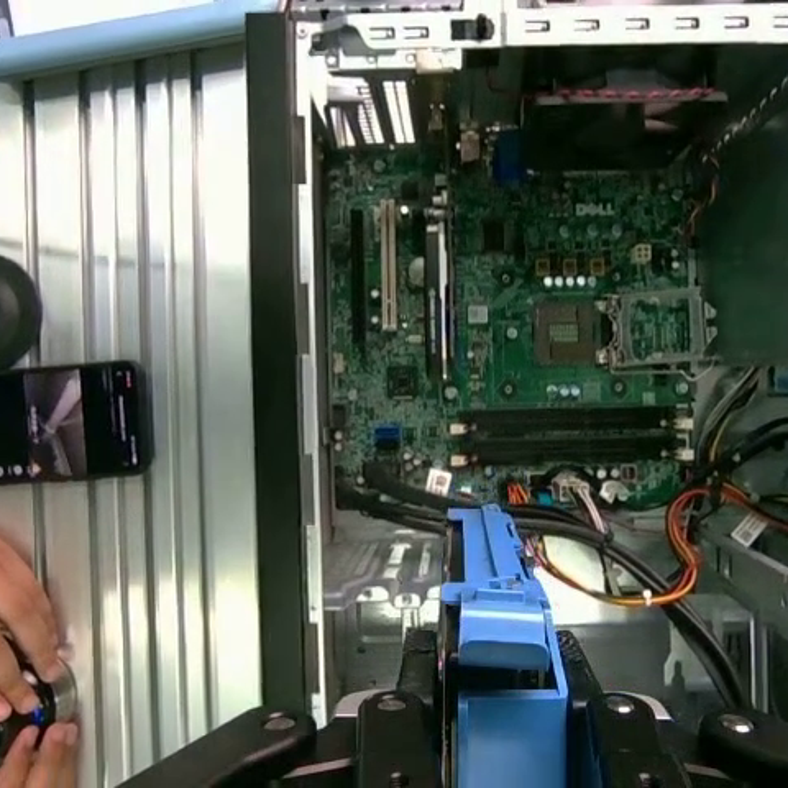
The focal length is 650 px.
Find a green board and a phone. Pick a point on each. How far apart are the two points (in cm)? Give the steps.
Green board: pixel (537, 345), depth ≈ 43.7 cm
Phone: pixel (36, 421), depth ≈ 44.4 cm
Difference across the image ≈ 34.8 cm
Depth difference = 44.4 − 43.7 = 0.7 cm
Distance = √(difference across the image² + depth difference²) = √(34.8² + 0.7²) = 34.8 cm
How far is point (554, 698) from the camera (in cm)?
12.1
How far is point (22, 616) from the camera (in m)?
0.43
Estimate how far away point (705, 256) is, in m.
0.43
